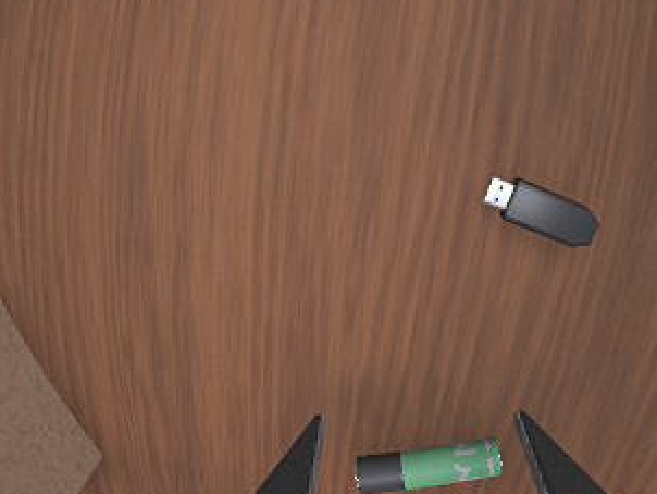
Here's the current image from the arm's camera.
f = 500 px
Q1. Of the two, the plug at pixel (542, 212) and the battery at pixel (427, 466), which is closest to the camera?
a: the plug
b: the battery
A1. a

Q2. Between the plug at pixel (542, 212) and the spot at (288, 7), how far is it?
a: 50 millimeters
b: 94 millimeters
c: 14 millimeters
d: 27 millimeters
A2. b

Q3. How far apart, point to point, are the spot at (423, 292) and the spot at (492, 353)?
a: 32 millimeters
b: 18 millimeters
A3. a

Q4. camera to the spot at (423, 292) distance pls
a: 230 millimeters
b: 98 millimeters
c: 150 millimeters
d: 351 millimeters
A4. c

